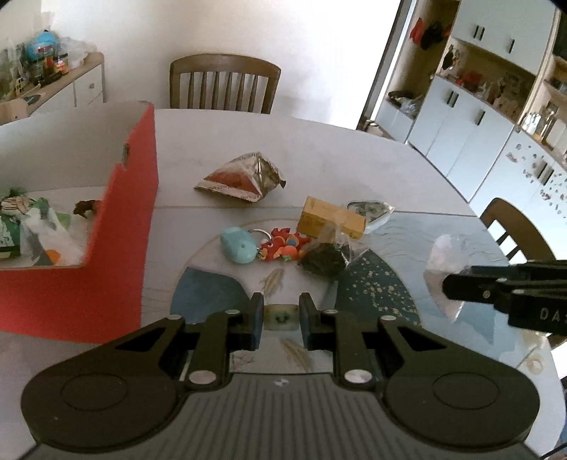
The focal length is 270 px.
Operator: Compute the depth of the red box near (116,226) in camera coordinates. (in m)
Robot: 0.144m
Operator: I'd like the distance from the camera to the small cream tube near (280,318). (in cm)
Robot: 13.4cm
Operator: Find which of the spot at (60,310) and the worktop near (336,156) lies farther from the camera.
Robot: The worktop near (336,156)
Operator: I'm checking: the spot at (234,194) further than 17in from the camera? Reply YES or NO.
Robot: NO
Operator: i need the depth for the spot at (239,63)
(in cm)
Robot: 88.0cm
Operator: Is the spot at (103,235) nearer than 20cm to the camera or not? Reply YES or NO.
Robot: YES
